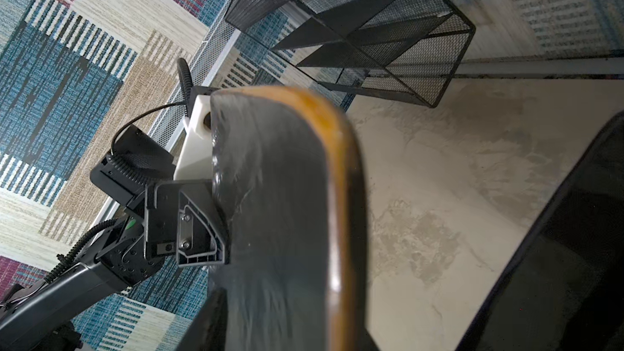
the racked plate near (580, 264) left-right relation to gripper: right
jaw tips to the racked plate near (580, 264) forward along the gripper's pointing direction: 3.0 cm
